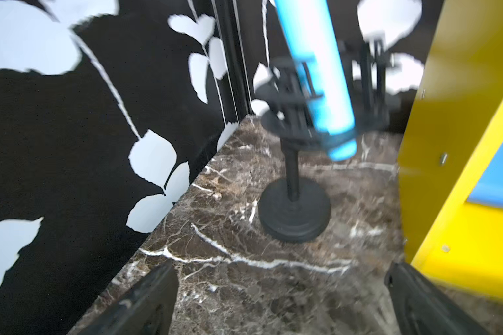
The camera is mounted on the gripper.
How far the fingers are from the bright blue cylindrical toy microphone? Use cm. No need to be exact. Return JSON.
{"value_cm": 13}

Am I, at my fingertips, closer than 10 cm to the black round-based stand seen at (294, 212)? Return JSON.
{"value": false}

